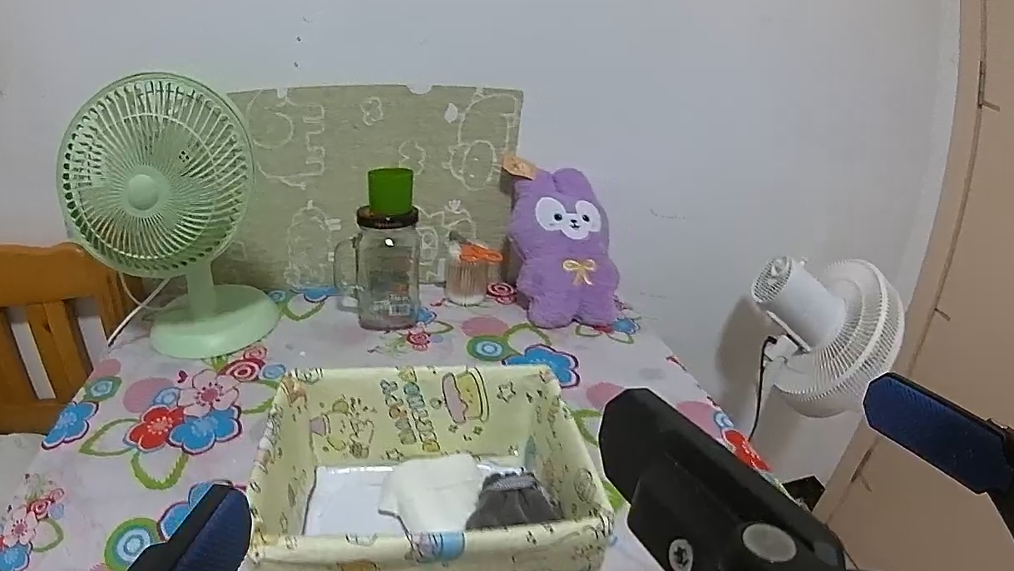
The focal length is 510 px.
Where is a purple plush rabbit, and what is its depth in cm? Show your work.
Location: (558, 225)
Endpoints: (521, 257), (608, 242)
Size in the image = sqrt((608 - 521)**2 + (257 - 242)**2) = 88 px
Real size ~ 11.6 cm
Depth = focal length * real size / size in the image = 510 * 11.6 / 88 = 67.2 cm
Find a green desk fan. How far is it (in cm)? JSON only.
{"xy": [155, 169], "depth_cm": 39.0}
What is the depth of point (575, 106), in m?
0.651
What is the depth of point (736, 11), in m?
0.591
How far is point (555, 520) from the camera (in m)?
0.302
